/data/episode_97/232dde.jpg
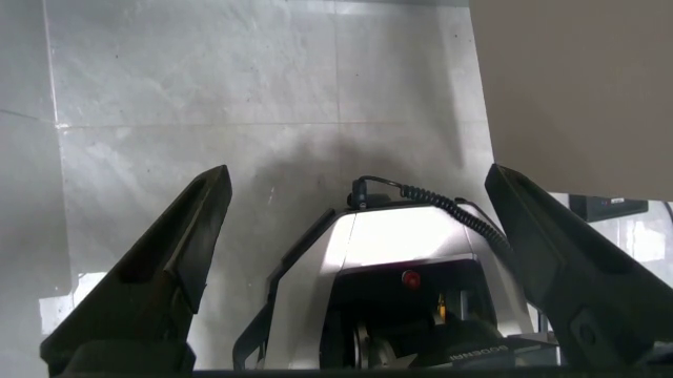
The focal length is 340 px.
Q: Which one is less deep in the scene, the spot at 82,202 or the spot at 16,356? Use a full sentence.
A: Of the spot at 82,202 and the spot at 16,356, the shallower in depth is the spot at 16,356.
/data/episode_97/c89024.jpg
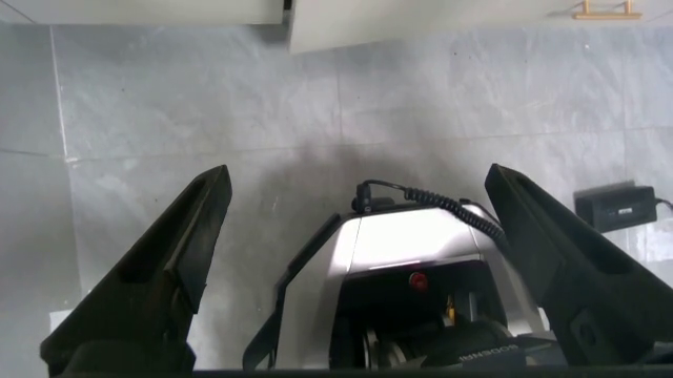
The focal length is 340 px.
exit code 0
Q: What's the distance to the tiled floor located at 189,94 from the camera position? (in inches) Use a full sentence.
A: The tiled floor located at 189,94 sits 27.4 inches from the camera.
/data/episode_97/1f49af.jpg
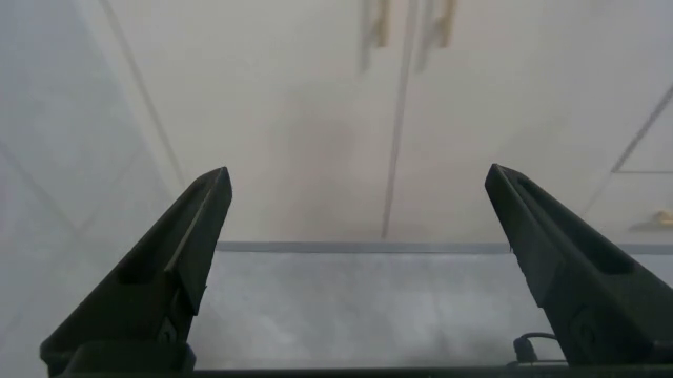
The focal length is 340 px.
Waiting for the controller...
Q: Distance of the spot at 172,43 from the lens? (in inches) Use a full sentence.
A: The depth of the spot at 172,43 is 18.6 inches.
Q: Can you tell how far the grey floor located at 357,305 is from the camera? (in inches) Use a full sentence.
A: The grey floor located at 357,305 sits 30.8 inches from the camera.
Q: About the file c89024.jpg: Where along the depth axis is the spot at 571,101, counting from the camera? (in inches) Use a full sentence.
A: The camera sees the spot at 571,101 at a depth of 35.9 inches.
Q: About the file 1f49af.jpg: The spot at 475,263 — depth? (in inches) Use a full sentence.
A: The camera sees the spot at 475,263 at a depth of 34.3 inches.
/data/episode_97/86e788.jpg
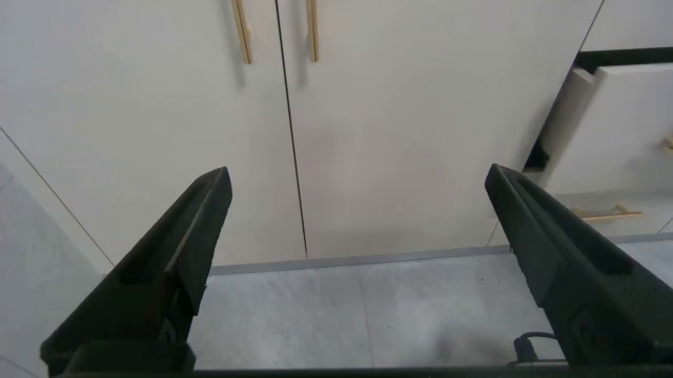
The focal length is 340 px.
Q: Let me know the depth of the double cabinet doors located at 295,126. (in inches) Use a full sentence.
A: The double cabinet doors located at 295,126 appear at a camera distance of 19.9 inches.
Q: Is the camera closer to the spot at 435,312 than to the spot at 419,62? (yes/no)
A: No.
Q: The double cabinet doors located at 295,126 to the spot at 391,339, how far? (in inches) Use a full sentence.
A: The double cabinet doors located at 295,126 and the spot at 391,339 sit about 19.3 inches from each other.
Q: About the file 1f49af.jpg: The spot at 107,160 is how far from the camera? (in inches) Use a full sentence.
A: Measured from the camera, the spot at 107,160 is 19.6 inches away.
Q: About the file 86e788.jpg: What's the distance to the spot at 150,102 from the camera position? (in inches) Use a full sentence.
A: The spot at 150,102 sits 18.0 inches from the camera.
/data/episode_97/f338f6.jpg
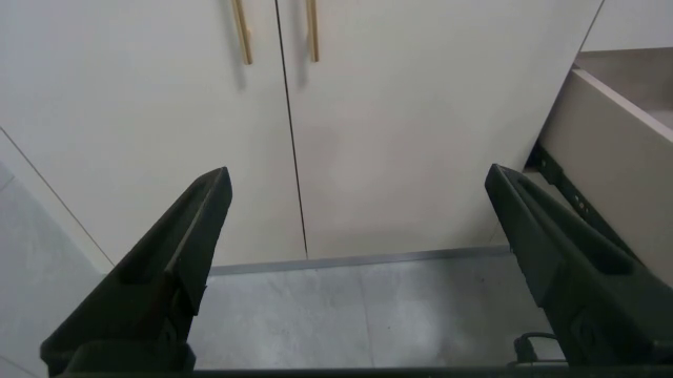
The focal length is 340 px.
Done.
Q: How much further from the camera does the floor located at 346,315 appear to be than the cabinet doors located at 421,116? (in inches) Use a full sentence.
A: The depth of the floor located at 346,315 exceeds that of the cabinet doors located at 421,116 by 9.3 inches.
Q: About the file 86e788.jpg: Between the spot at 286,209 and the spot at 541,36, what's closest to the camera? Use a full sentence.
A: The spot at 286,209 and the spot at 541,36 differ in depth, and the closer of them is the spot at 541,36.
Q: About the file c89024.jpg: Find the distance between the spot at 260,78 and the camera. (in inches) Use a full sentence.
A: Measured from the camera, the spot at 260,78 is 28.4 inches away.
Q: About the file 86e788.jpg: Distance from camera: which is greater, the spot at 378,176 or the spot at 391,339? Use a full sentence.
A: Between the spot at 378,176 and the spot at 391,339, the more distant from the lens is the spot at 391,339.
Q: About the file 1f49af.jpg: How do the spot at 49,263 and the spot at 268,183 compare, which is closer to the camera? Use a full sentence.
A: When the spot at 49,263 and the spot at 268,183 are compared by distance to the camera, the closer is the spot at 49,263.
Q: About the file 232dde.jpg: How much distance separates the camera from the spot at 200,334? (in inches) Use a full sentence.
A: The scene depth at the spot at 200,334 is 29.1 inches.
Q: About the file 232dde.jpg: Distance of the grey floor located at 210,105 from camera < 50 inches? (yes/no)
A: Yes.
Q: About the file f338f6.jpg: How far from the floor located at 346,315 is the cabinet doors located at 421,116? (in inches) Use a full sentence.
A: As the crow flies, the cabinet doors located at 421,116 to the floor located at 346,315 is 18.3 inches.
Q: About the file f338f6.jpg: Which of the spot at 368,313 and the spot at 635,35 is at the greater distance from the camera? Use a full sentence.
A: Of the pair the spot at 368,313 and the spot at 635,35, the one farther out is the spot at 368,313.
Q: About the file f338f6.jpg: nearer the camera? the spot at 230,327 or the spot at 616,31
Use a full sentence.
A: Checking the spot at 230,327 against the spot at 616,31, the one with less depth is the spot at 616,31.
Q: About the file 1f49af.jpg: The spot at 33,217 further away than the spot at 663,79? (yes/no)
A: No.
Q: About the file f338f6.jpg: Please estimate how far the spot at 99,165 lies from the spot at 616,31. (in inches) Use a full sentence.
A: A straight line from the spot at 99,165 to the spot at 616,31 would be 30.0 inches long.
